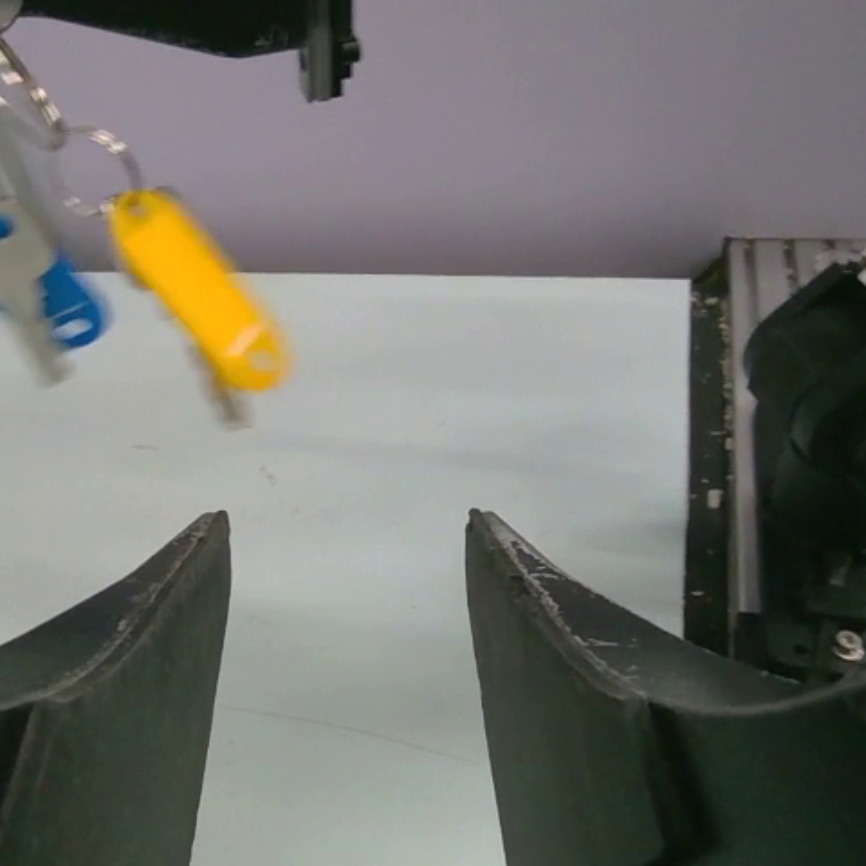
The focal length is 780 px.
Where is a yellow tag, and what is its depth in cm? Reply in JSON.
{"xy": [179, 266], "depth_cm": 15.6}
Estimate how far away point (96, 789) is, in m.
0.07
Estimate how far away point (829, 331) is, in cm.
35.0
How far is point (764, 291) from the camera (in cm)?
60.5
